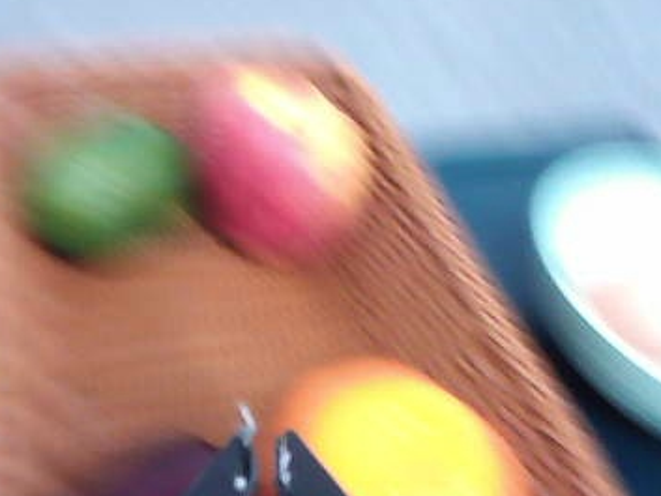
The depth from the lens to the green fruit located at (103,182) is 0.342 metres.
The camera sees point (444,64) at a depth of 0.567 metres.
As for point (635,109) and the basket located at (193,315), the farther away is point (635,109).
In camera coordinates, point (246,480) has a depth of 0.109 metres.
